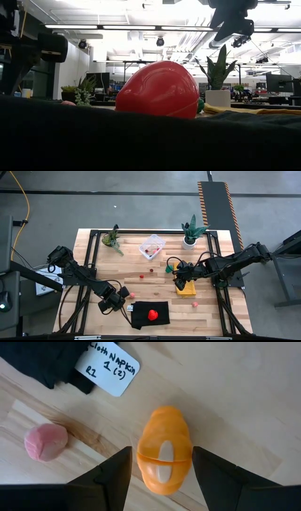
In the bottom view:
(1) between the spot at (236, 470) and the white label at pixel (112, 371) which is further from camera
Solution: the white label at pixel (112, 371)
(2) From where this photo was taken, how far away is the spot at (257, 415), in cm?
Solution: roughly 13.5cm
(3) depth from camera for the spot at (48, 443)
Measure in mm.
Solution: roughly 116mm
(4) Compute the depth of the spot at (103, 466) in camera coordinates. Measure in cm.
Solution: roughly 7.1cm
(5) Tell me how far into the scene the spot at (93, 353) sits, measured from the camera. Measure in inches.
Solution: roughly 4.8in
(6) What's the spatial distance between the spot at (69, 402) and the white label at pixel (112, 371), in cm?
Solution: roughly 5.0cm
